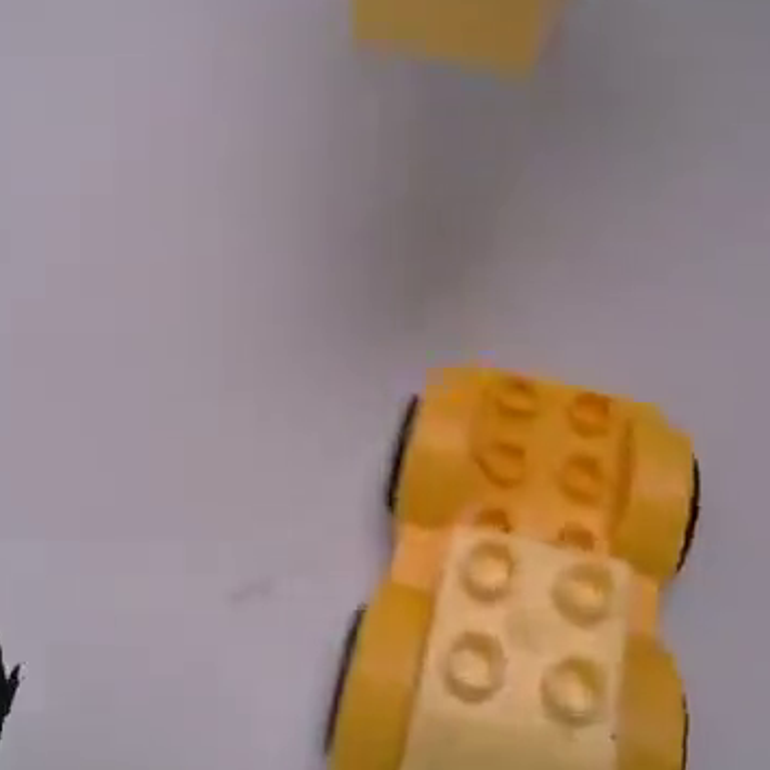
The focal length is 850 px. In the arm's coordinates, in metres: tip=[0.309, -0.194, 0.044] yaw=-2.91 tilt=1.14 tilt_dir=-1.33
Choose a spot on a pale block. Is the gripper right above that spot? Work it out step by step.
Pale block: at (520, 747)
Going straight down, the gripper lands at: (421, 746)
Error right in the image ≈ 0.014 m
Error up in the image ≈ 0.000 m
Image right, in the arm's axes = (cos(yaw), sin(yaw)) = (cos(-2.91), sin(-2.91)) = (-0.973, -0.230)
Image up, in the arm's axes = (-sin(yaw), cos(yaw)) = (0.230, -0.973)
Move = error right * image right + error up * image up = 0.014 * (-0.973, -0.230) + 0.000 * (0.230, -0.973) = (-0.014, -0.003) m
Goal = tip + move = (0.309, -0.194) + (-0.014, -0.003) = (0.295, -0.197) m
Distance to move = sqrt((-0.014)^2 + (-0.003)^2) = 0.014 m
Lined up (within 0.02 m)? 0.014 < 0.02, so yes
